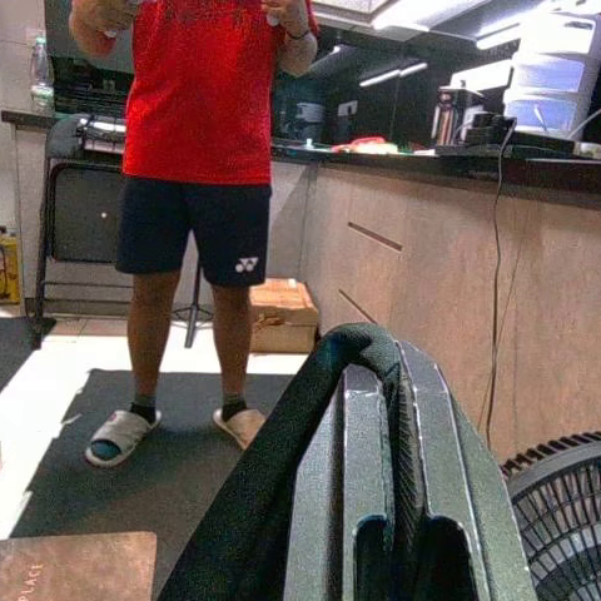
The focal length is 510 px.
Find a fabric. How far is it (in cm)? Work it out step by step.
Position in the image: (204, 53)
Edge pixels: (133, 84), (270, 95)
Size in the image = √((270 − 133)² + (95 − 84)²) = 137 px
Physical size ≈ 30.3 cm
Depth = focal length × physical size ÷ size in the image = 510 × 30.3 ÷ 137 = 112.8 cm
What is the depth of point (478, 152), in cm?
98.2
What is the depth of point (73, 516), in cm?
104.2
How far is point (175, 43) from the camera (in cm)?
107.4
